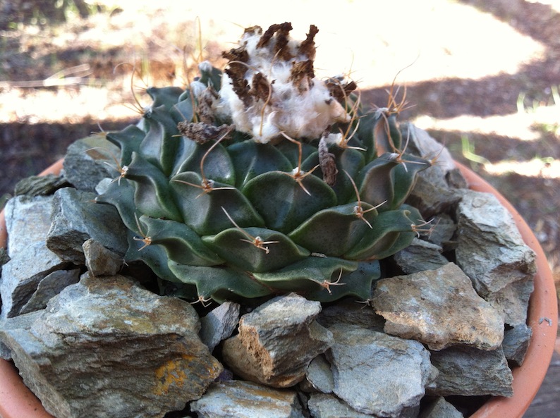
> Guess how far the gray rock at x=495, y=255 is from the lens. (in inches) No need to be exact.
Looks like 9 inches.
